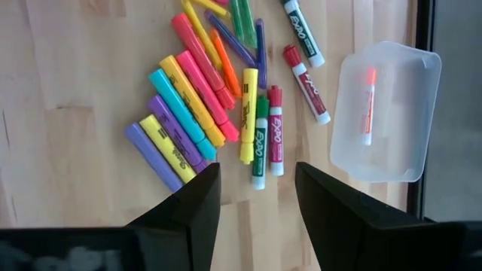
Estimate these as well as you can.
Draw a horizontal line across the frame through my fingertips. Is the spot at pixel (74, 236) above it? no
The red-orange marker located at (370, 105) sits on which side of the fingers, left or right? right
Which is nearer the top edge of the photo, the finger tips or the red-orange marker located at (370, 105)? the red-orange marker located at (370, 105)
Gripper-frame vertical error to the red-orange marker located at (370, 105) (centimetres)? 3.5 centimetres down
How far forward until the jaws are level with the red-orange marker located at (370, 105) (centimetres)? approximately 26.7 centimetres
